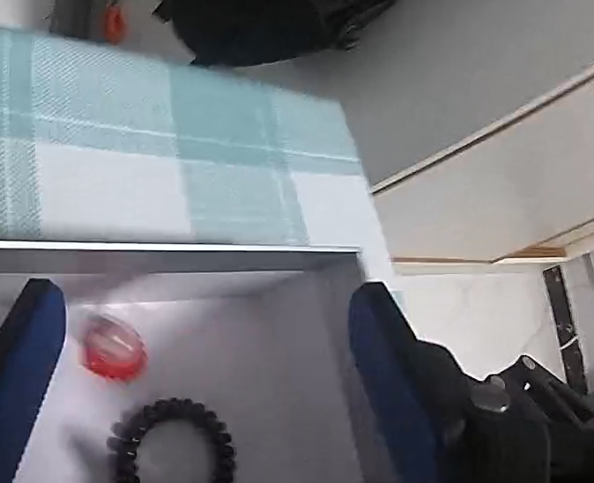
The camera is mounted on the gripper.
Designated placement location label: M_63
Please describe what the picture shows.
A gripper with two dark blue fingers is held over an open, pale box containing a small red item and a black coiled ring, with a checked cloth beyond it.
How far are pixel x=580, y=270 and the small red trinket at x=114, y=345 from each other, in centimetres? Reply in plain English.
roughly 190.7 cm
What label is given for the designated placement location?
M_63
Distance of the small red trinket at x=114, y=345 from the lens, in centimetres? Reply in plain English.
The small red trinket at x=114, y=345 sits about 18.6 cm away.
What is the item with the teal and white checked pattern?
A tablecloth or similar cloth
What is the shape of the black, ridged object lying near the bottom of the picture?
It is shaped like a ring.
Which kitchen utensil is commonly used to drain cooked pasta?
A colander
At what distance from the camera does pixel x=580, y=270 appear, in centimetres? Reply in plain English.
Somewhere near 175.4 cm.
